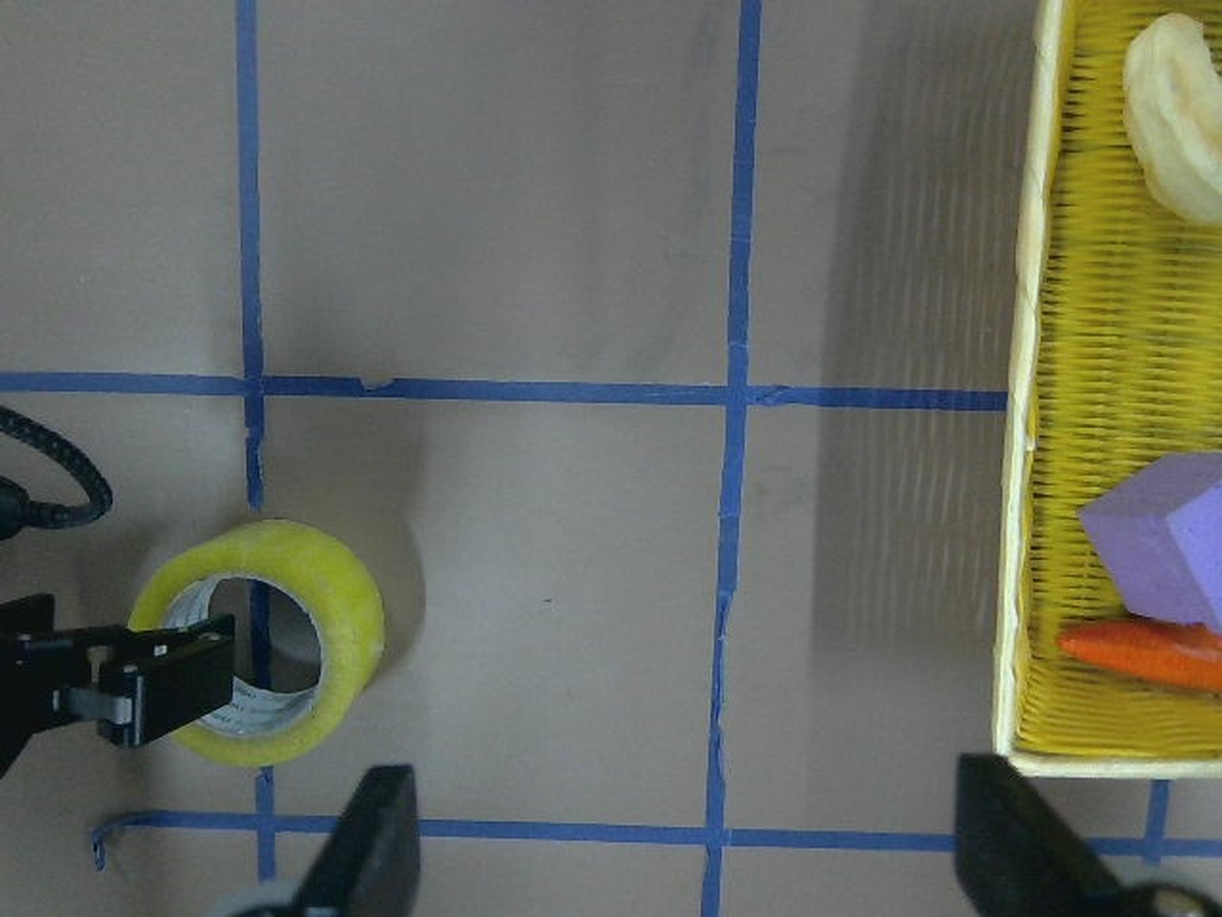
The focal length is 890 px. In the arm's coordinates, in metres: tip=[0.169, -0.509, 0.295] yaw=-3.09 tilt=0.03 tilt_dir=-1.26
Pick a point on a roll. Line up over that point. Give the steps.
Roll: at (264, 726)
Going straight down, the gripper lands at: (648, 533)
Error right in the image ≈ -0.189 m
Error up in the image ≈ -0.085 m
Image right, in the arm's axes = (cos(yaw), sin(yaw)) = (cos(-3.09), sin(-3.09)) = (-0.999, -0.052)
Image up, in the arm's axes = (-sin(yaw), cos(yaw)) = (0.052, -0.999)
Move = error right × image right + error up × image up = -0.189 × (-0.999, -0.052) + (-0.085) × (0.052, -0.999) = (0.184, 0.095) m
Goal = tip + move = (0.169, -0.509) + (0.184, 0.095) = (0.353, -0.414) m
Length of the move = √(0.184² + 0.095²) = 0.207 m
Lined up before the move (within 0.02 m)? 0.207 ≥ 0.02, so no
